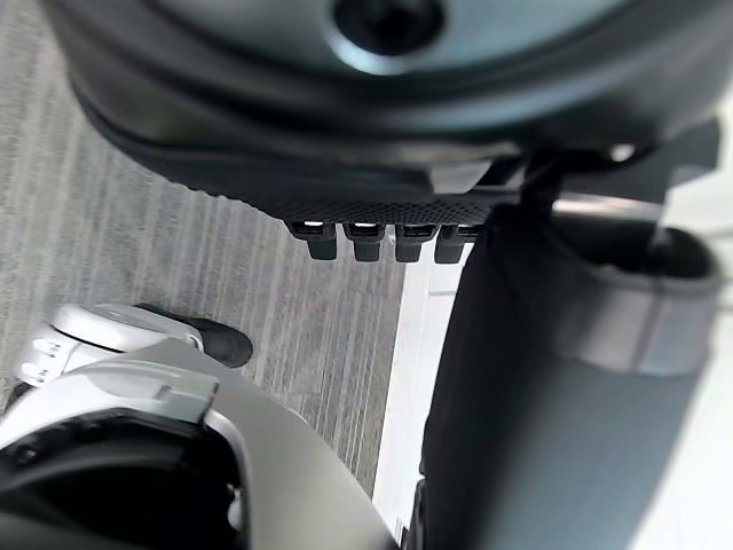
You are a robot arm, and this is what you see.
What distance separates point x=369, y=253 from the camera? [centimeters] Round it. Reply in plain English. Answer: Around 14 cm.
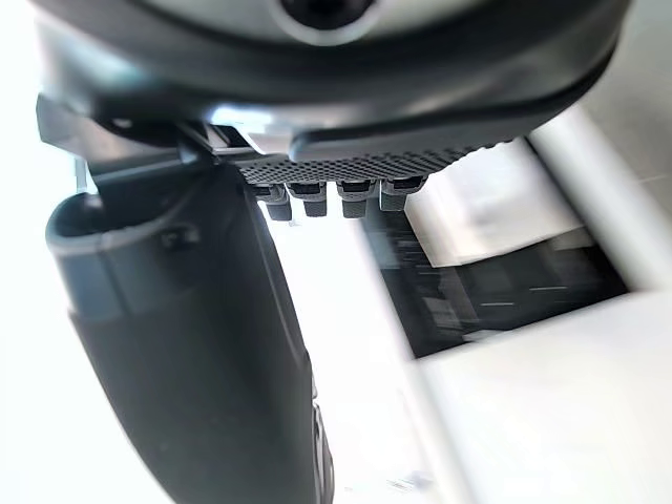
What distance separates point x=251, y=180 from the camera? [centimeters] Round it. Reply in plain English. Answer: Around 10 cm.
